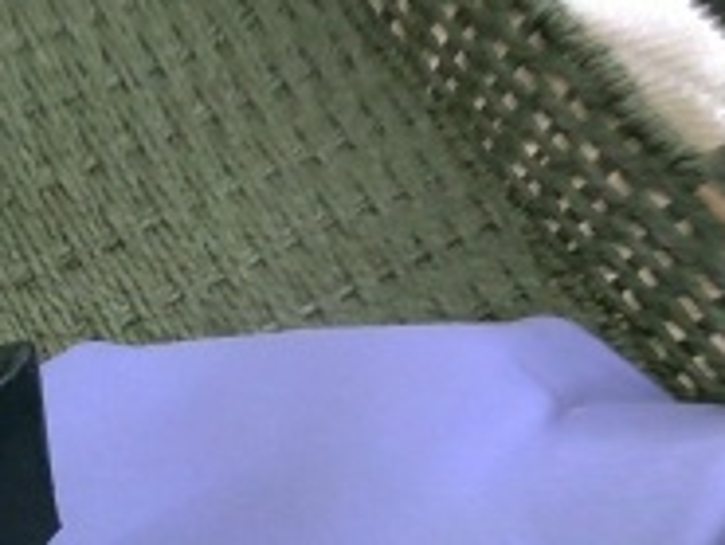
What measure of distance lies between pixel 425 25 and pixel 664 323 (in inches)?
4.48

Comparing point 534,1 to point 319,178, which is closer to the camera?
point 534,1

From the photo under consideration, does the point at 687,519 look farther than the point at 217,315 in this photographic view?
No

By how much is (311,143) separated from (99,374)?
0.12 meters

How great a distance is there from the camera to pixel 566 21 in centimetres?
21.3

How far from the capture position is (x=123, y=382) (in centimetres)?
16.5

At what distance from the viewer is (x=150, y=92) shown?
0.27 m

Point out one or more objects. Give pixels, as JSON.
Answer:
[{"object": "cloth", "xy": [354, 543]}]

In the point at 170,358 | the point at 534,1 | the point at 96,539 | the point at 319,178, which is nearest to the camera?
the point at 96,539

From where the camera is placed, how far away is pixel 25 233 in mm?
237

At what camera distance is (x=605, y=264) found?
0.785 ft

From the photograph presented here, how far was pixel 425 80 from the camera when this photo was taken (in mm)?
277

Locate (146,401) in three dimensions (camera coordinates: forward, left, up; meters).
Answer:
(0.161, 0.042, -0.025)

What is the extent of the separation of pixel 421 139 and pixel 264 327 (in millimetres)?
82

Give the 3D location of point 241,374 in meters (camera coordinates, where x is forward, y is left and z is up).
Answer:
(0.164, 0.024, -0.020)

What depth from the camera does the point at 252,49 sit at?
278mm

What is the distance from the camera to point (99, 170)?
9.85 inches

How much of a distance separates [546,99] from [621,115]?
2.5cm
